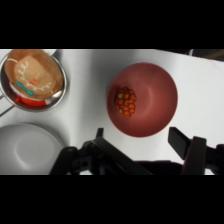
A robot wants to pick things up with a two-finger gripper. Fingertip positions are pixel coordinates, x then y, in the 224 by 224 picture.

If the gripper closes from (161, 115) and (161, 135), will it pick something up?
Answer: No

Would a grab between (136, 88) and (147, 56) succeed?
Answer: Yes

